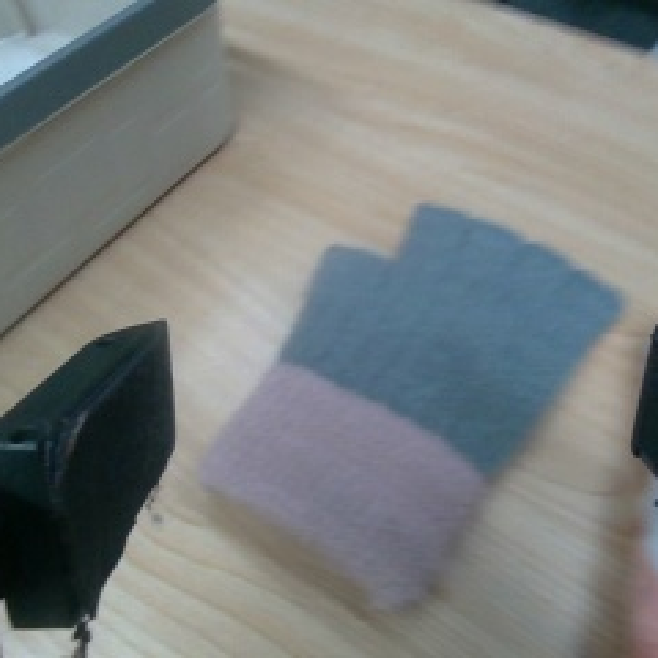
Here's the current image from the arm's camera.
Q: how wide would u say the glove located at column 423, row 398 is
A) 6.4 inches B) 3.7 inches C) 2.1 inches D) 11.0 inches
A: B) 3.7 inches
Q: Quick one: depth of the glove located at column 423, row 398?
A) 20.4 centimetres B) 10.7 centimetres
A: A) 20.4 centimetres
